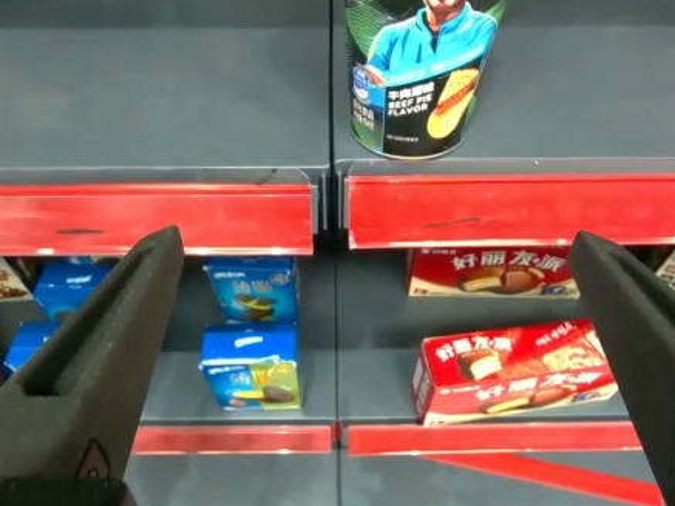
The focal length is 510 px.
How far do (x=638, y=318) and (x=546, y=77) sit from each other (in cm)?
27.1

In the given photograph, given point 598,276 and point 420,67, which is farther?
point 420,67

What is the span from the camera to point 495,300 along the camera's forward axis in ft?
2.31

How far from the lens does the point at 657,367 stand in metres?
0.09

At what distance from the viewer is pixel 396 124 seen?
0.27 meters

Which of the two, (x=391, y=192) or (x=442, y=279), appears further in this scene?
(x=442, y=279)

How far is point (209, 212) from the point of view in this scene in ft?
0.92

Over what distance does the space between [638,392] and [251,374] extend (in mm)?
485

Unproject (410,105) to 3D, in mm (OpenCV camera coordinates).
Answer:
(37, -75, 257)

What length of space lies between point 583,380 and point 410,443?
219 millimetres

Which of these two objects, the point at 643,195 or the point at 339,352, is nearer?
the point at 643,195

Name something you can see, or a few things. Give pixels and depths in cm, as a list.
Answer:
- green can (416, 60): 24.0 cm

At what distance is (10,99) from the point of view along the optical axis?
11.76 inches

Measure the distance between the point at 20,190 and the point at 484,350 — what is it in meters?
0.46

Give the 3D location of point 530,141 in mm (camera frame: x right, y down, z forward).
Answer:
(112, -65, 291)

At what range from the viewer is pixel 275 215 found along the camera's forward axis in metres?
0.28

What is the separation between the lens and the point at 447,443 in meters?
0.63

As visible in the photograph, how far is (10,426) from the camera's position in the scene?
0.233ft
